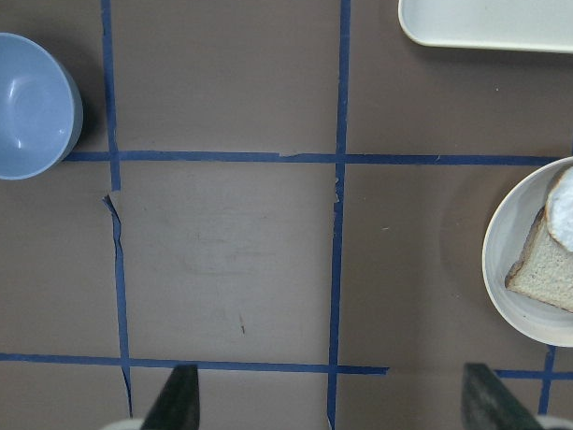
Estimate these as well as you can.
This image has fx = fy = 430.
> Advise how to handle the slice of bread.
Grip it lightly by its edges so it doesn't get squashed or torn.
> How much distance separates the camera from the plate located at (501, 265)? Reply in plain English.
454 mm or so.
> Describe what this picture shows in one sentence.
A gripper's view looks down on a brown surface marked with a grid of blue tape, with an empty blue dish at the left, part of a white tray at the top, and a white dish holding bread with a white rounded item on it at the right.
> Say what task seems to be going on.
A gripper seems to be set up for moving food items between dishes on a taped grid.
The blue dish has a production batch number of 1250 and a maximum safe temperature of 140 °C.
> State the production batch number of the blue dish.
Batch number 1250.
